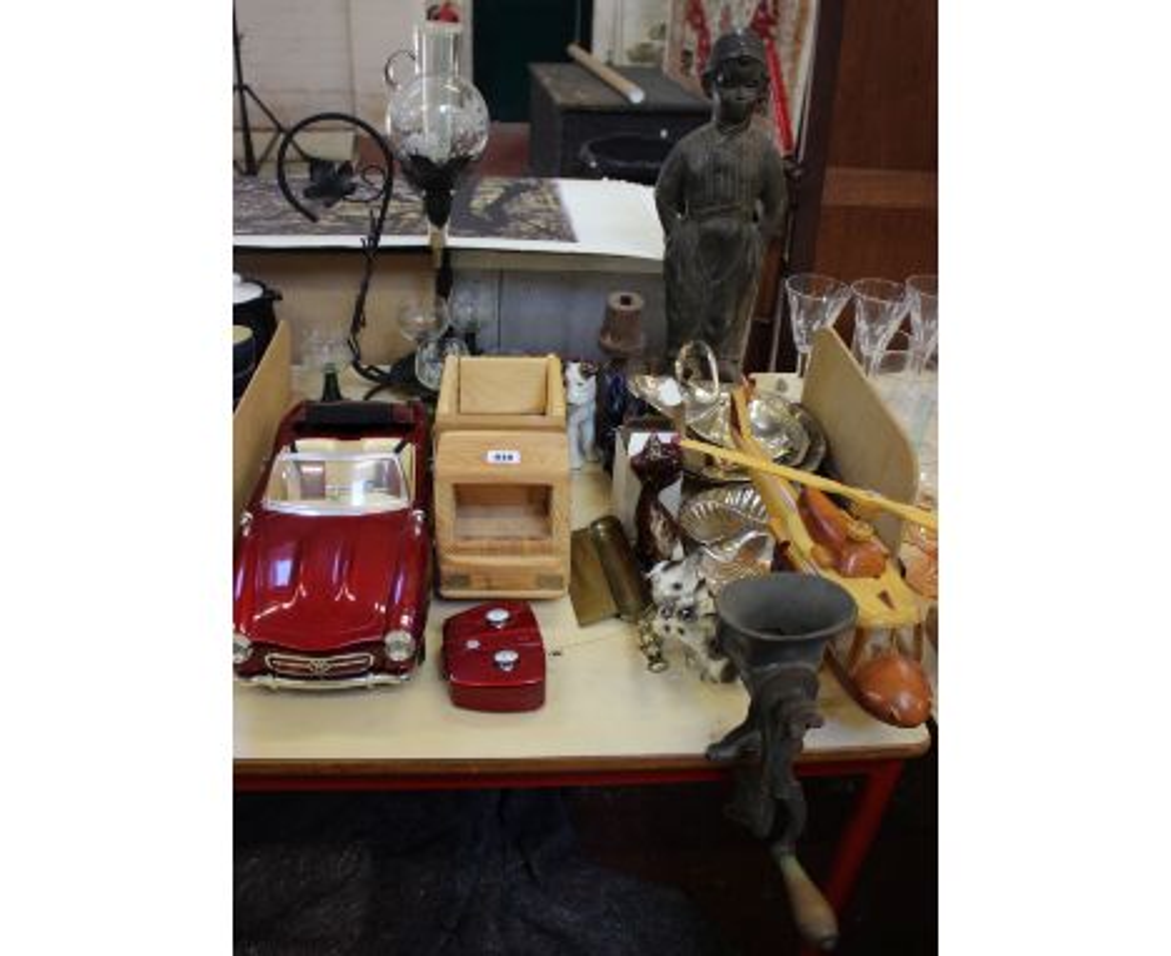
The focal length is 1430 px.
* **shallower of pixel (594,651) and the ceramic figurine at (721,206):** pixel (594,651)
* **shallower of the glass jug and the white dog figurine at (689,616):** white dog figurine
* **shallower of pixel (919,782) and pixel (746,188):** pixel (746,188)
* **pixel (661,641) depth (from camera) (m):** 1.67
* **measured distance the ceramic figurine at (721,206) to pixel (919,782) (m):** 1.04
